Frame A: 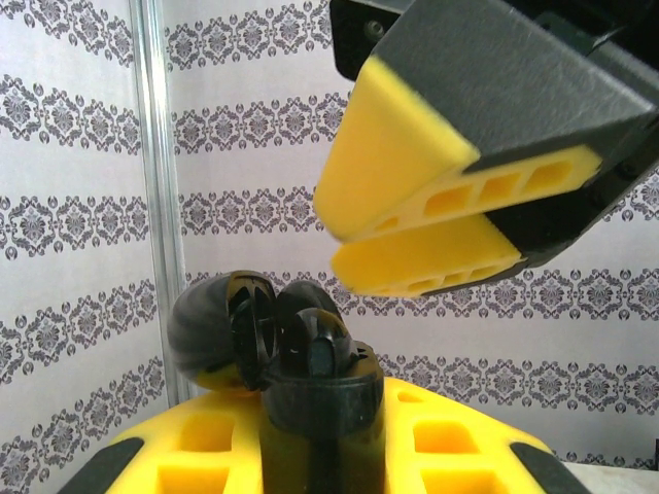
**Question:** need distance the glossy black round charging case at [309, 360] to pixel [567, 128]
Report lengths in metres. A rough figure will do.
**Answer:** 0.06 meters

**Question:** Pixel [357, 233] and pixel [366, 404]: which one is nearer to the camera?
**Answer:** pixel [366, 404]

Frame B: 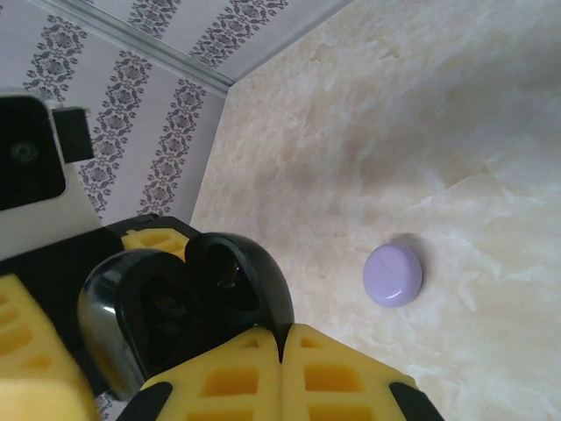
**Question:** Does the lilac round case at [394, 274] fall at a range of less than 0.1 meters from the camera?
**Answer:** no

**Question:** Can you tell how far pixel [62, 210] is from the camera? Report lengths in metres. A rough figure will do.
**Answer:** 0.15 meters

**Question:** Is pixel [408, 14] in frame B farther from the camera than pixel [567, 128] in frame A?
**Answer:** yes

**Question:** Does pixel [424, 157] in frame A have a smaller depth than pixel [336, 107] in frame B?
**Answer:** yes

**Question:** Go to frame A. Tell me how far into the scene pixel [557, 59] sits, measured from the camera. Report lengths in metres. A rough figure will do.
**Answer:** 0.08 meters

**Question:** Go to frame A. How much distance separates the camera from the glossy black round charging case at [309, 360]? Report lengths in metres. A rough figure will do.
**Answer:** 0.07 meters

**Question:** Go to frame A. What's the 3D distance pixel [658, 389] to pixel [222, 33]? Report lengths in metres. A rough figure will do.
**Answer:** 0.81 meters

